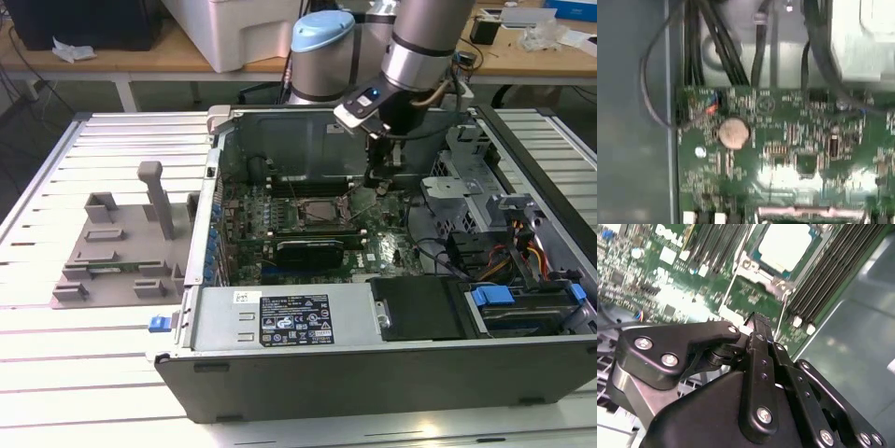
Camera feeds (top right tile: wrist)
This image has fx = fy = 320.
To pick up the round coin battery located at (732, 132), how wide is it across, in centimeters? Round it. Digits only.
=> 2
